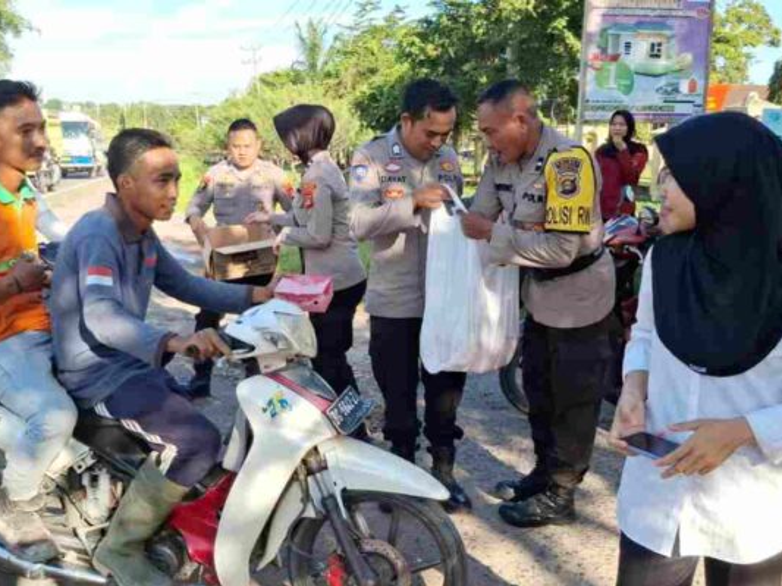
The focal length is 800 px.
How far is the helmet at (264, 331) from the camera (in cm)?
258.0
